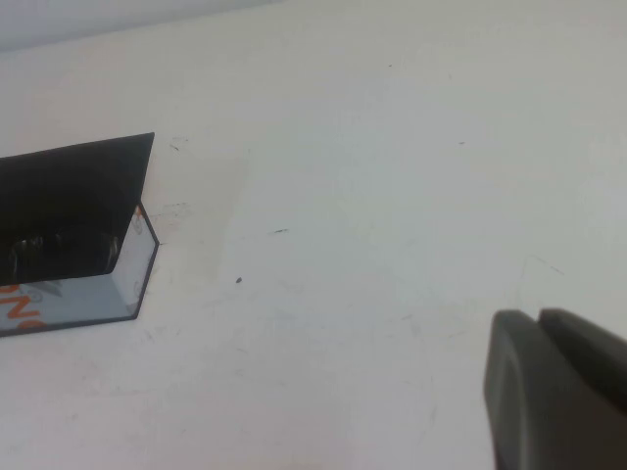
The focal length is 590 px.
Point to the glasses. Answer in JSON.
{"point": null}
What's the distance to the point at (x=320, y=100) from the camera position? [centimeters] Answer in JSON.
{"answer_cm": 51.3}
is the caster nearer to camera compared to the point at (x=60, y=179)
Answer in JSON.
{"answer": null}
